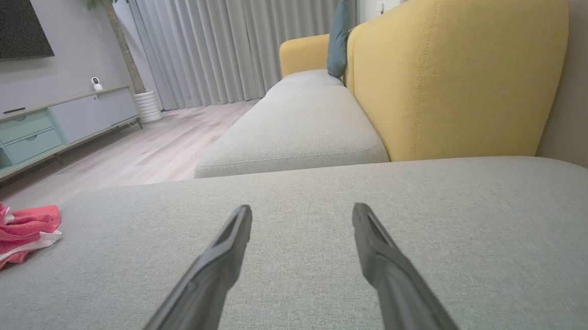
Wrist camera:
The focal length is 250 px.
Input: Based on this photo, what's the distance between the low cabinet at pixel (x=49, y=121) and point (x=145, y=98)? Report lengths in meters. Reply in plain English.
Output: A string stretched from the low cabinet at pixel (x=49, y=121) to point (x=145, y=98) would measure 1.3m.
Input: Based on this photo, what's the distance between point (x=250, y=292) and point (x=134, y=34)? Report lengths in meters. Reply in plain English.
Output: A string stretched from point (x=250, y=292) to point (x=134, y=34) would measure 4.5m.
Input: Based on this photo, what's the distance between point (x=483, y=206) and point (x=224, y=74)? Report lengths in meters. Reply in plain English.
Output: A string stretched from point (x=483, y=206) to point (x=224, y=74) would measure 4.0m.
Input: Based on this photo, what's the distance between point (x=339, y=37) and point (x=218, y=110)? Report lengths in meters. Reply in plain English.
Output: A string stretched from point (x=339, y=37) to point (x=218, y=110) would measure 2.1m.
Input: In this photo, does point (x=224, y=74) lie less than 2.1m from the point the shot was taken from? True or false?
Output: false
